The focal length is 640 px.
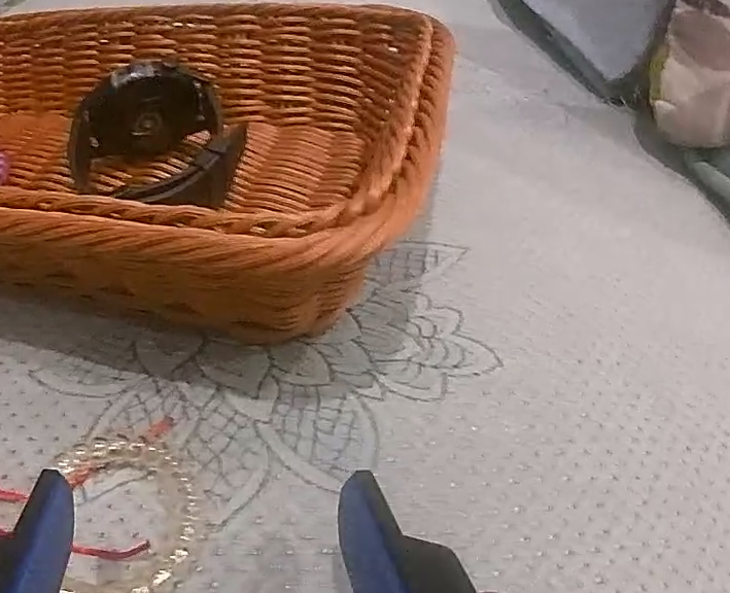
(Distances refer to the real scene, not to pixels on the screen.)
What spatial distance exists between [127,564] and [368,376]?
3.60 inches

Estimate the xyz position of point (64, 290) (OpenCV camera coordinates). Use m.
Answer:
(-0.102, -0.003, 0.200)

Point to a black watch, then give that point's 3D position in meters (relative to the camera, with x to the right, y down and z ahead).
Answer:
(151,136), at (-0.083, -0.066, 0.239)

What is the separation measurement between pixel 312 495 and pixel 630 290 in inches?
6.35

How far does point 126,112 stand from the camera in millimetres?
225

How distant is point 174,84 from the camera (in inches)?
8.97

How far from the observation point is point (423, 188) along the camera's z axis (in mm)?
161

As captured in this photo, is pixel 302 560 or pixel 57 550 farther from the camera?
pixel 302 560

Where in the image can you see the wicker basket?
[318, 274]

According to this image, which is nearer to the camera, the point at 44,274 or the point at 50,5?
the point at 44,274

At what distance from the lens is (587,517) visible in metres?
0.165

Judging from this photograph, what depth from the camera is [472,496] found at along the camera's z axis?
16.6 cm

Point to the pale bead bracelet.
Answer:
[151, 539]

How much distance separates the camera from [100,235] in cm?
14.6

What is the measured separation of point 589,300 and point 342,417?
116 millimetres

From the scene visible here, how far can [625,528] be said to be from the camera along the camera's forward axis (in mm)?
164

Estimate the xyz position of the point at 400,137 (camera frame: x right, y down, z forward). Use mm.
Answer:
(11, -44, 175)

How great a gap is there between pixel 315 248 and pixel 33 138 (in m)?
0.229

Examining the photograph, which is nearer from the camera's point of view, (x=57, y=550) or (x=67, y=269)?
(x=57, y=550)

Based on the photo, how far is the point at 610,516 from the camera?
0.546 ft
